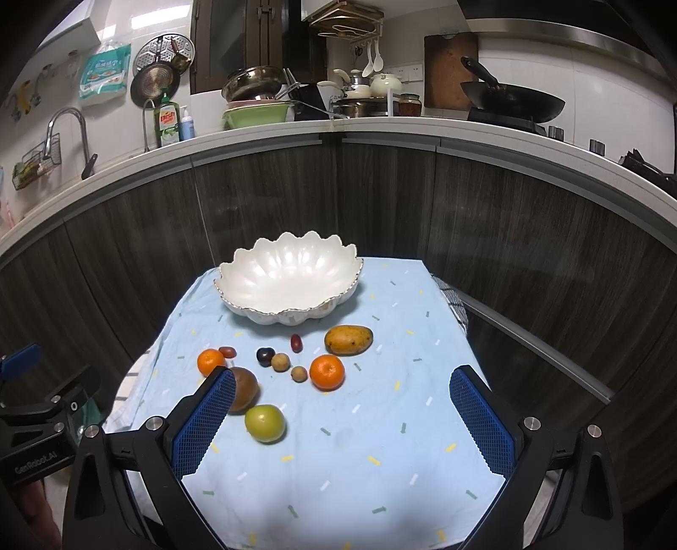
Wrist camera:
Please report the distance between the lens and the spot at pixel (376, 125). Roughly 555mm
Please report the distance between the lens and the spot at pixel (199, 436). Roughly 71mm
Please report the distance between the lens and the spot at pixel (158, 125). Roughly 670mm
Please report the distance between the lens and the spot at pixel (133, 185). Roughly 444mm
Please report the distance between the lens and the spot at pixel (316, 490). Roughly 219mm
